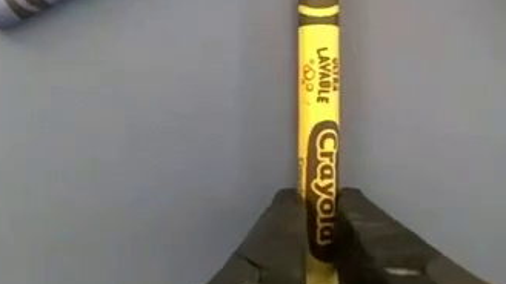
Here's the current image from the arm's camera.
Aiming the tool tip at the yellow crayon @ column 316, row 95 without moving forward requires 2 mm to the left and 30 mm up.
